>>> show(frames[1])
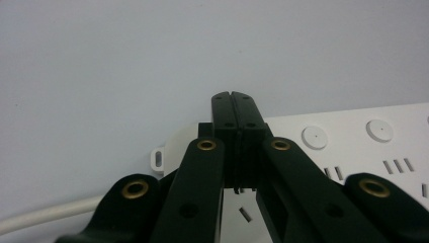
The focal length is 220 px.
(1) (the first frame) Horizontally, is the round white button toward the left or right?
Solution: right
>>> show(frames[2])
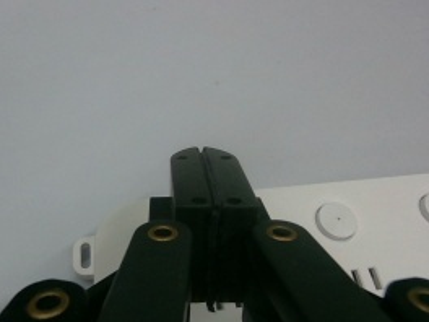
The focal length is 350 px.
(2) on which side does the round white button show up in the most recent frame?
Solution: right
